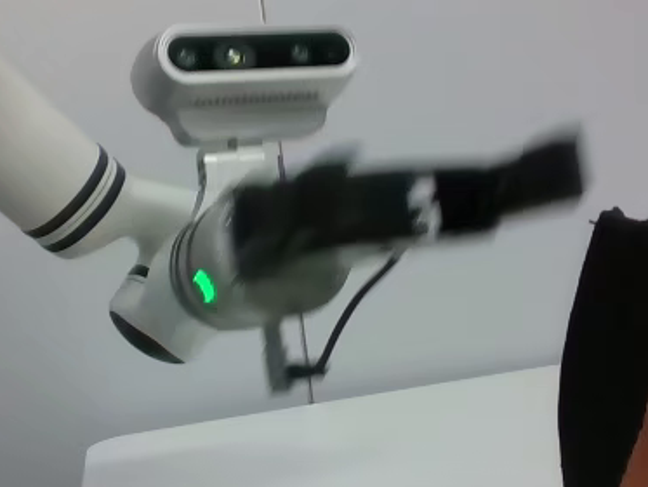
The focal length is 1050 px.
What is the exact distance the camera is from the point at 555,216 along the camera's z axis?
938 millimetres

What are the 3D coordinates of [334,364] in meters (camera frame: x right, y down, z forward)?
(0.009, 0.106, 0.916)

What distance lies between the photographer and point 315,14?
0.87 meters

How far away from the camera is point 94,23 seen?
83.7 cm

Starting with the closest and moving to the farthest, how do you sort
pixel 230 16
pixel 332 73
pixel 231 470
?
1. pixel 332 73
2. pixel 231 470
3. pixel 230 16

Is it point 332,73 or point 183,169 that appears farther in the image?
point 183,169

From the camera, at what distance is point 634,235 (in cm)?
30.3

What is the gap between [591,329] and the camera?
12.48 inches

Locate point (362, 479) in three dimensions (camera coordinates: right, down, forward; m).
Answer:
(0.025, 0.156, 0.688)

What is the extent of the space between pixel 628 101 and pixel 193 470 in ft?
1.63

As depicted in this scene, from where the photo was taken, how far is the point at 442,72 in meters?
0.90

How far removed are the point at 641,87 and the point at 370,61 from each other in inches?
9.60

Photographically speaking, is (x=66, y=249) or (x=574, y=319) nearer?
(x=574, y=319)

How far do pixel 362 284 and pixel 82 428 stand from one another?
267mm

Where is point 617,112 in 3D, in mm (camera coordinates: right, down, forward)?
(256, -114, 935)

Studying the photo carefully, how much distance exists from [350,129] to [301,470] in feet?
1.00

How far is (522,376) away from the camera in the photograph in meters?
0.91

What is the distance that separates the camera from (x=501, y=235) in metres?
0.93

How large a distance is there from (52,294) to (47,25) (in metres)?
0.21

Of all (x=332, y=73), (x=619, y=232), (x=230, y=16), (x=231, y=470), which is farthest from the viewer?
(x=230, y=16)

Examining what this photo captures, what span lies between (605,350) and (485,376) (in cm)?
62.2

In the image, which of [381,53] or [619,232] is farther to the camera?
[381,53]

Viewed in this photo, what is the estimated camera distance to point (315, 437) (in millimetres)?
791
